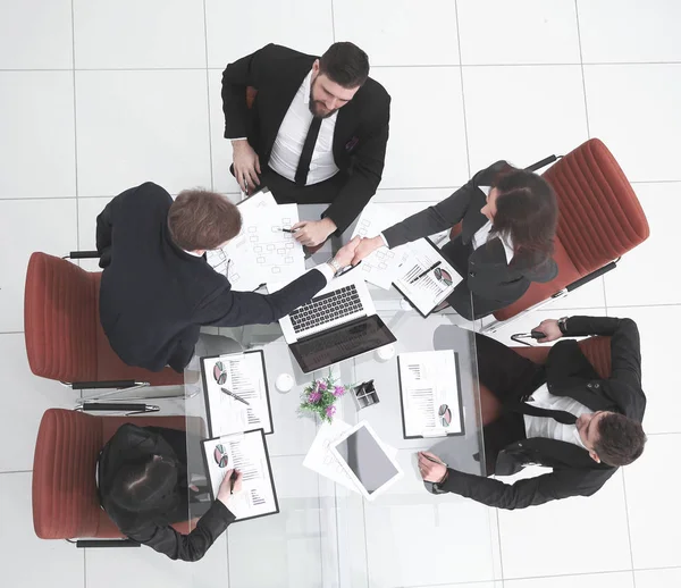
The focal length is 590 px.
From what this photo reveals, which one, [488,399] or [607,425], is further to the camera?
[488,399]

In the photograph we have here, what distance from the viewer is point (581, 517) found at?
10.8 feet

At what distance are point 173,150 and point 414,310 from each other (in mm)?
1782

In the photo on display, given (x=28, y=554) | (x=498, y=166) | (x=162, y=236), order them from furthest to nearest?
(x=28, y=554), (x=498, y=166), (x=162, y=236)

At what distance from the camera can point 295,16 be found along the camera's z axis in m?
3.54

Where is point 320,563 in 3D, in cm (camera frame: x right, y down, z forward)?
(-8, 104, 230)

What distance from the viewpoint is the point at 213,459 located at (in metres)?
2.23

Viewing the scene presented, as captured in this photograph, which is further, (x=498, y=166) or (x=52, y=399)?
(x=52, y=399)

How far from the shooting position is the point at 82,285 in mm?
2359

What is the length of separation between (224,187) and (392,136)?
1044 mm

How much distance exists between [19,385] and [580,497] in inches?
121

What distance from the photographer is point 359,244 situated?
8.11 feet

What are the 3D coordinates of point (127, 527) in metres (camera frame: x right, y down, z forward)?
(-0.74, 0.81, 2.06)

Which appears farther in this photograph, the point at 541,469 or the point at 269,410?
the point at 541,469

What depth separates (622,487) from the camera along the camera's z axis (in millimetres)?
3352

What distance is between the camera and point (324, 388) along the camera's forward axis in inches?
90.8

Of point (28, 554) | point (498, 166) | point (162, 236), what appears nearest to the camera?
point (162, 236)

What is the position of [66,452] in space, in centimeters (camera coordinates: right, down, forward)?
(-98, 56, 212)

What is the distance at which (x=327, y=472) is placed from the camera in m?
2.29

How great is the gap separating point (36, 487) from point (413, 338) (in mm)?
1474

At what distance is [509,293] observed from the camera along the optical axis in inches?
98.8

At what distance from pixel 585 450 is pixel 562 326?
60cm

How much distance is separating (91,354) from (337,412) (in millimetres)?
1033
